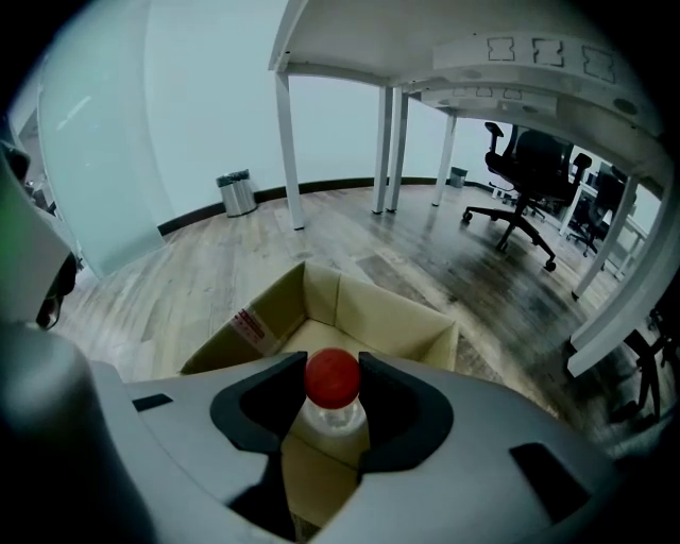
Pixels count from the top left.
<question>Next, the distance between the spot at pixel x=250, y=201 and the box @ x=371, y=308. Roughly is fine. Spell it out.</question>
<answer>One thousand one hundred seventy-seven millimetres</answer>
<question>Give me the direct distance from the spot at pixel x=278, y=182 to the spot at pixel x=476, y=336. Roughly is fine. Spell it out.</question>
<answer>One thousand five hundred fifty-three millimetres</answer>
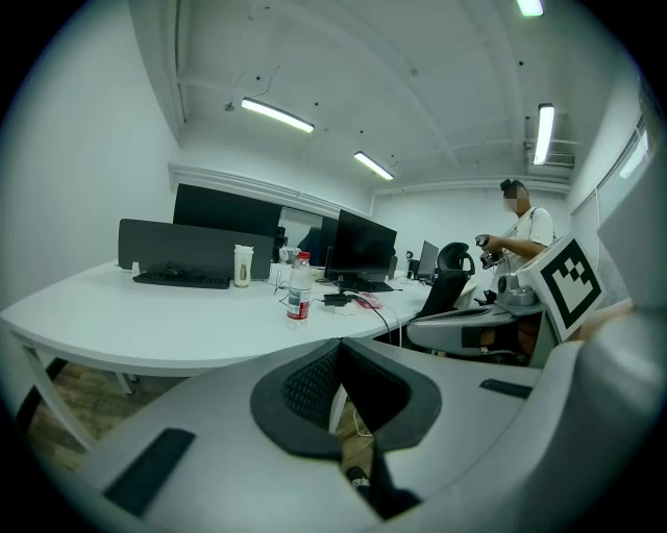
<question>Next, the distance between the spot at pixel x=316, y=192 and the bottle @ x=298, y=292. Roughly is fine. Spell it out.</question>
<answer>Three thousand seven hundred sixty-eight millimetres</answer>
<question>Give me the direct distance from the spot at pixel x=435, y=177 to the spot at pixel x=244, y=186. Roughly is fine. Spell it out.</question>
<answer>Four thousand four hundred fifty-nine millimetres</answer>
